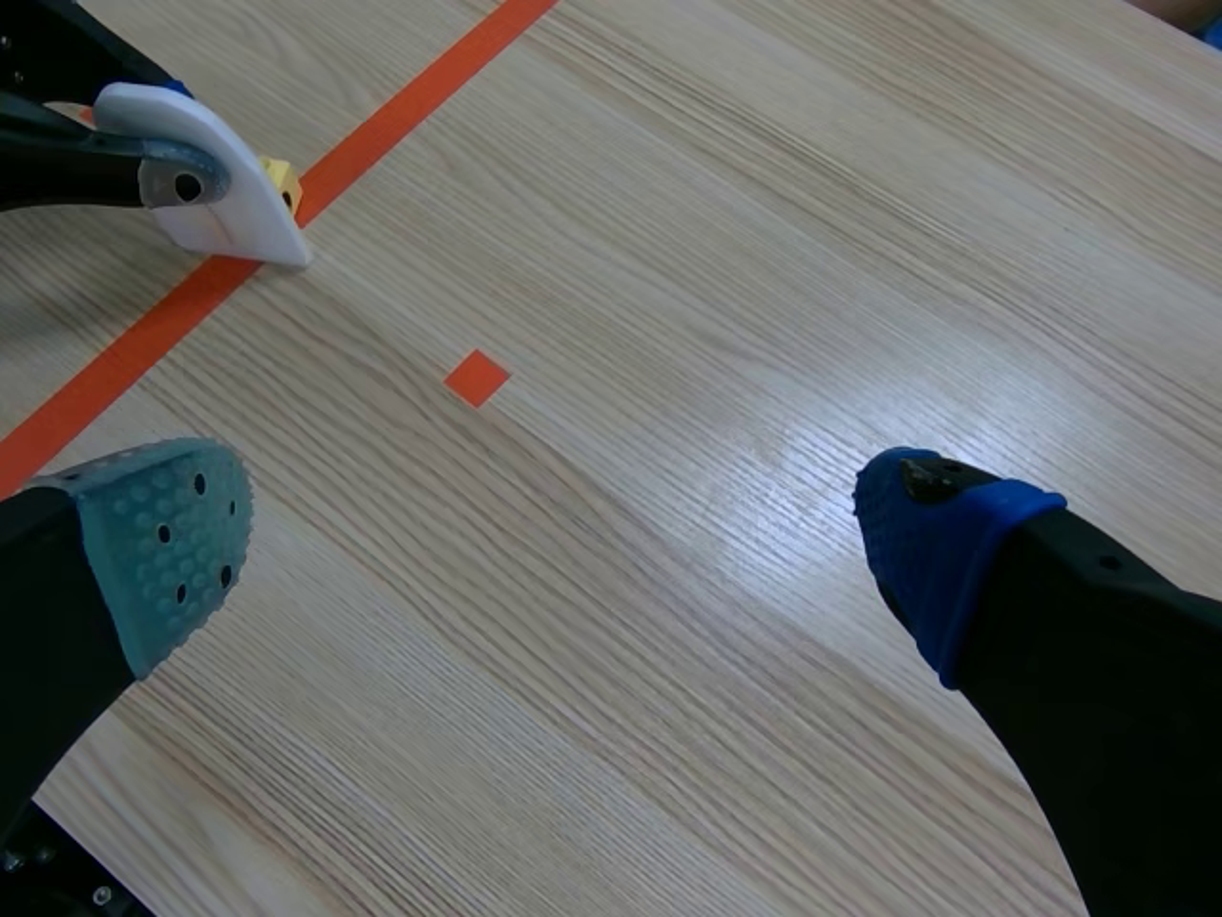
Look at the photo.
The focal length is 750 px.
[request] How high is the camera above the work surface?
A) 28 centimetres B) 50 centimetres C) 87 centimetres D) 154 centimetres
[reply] A) 28 centimetres
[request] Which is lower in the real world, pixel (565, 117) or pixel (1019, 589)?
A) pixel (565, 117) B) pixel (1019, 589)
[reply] A) pixel (565, 117)
